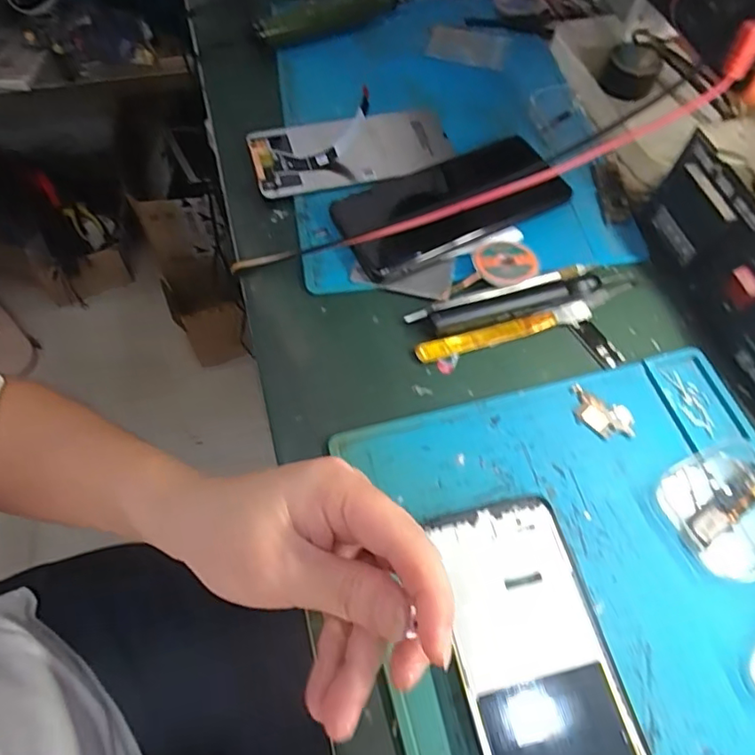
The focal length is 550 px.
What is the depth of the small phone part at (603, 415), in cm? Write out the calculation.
Edges: (572, 387), (634, 435)
Physical size: about 4.7 cm
Size in pixels = sqrt((634 - 572)^2 + (435 - 387)^2) = 78 px
Depth = focal length * physical size / size in pixels = 550 * 4.7 / 78 = 33.1 cm
